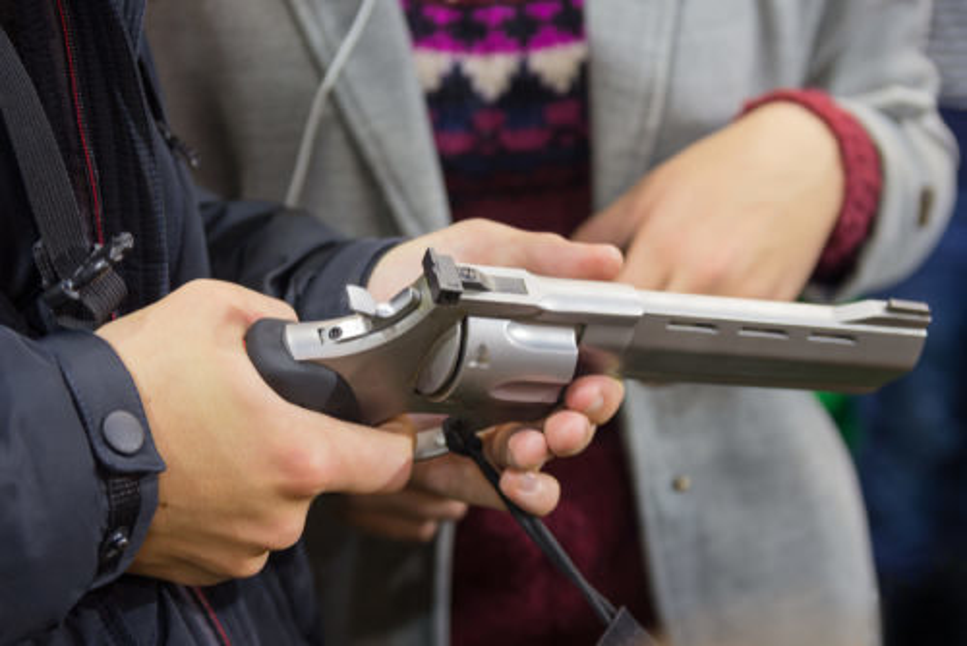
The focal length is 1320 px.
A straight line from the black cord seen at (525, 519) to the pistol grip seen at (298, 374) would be 0.13m long.
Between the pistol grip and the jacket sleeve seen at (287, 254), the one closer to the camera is the pistol grip.
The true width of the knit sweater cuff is 0.07m.
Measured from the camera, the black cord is 0.56m away.
